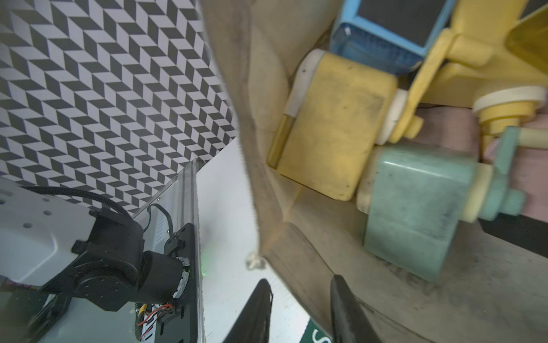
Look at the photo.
Locate a yellow sharpener with one point. column 332, row 131
Do you think the spot at column 474, row 39 or the spot at column 239, row 298 is closer to the camera? Reply in plain English. Pretty sure it's the spot at column 474, row 39.
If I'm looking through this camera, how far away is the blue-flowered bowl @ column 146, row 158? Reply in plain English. The camera can't see the blue-flowered bowl from here.
